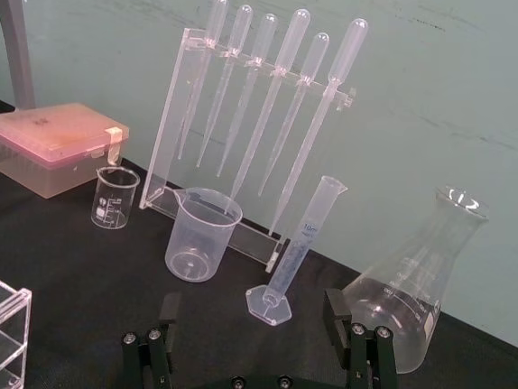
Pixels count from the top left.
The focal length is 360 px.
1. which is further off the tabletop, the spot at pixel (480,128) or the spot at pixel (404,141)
the spot at pixel (480,128)
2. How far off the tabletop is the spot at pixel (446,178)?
8.2 cm
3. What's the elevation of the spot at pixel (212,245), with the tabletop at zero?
4.3 cm
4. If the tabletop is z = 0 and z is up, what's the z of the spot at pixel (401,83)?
19.3 cm
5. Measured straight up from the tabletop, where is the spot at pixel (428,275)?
10.0 cm
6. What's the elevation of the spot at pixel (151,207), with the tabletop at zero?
0.0 cm
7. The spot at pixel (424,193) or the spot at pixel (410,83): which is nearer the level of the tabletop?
the spot at pixel (424,193)
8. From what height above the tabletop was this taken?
22.7 cm
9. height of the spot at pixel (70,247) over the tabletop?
0.0 cm
